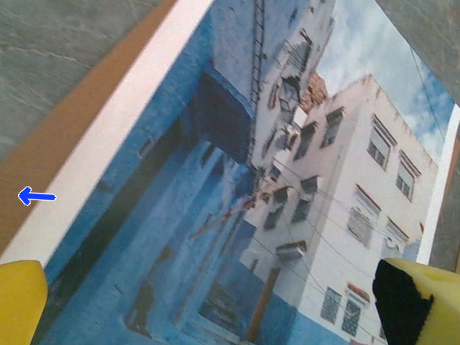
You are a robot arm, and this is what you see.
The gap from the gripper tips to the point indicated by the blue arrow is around nine centimetres.
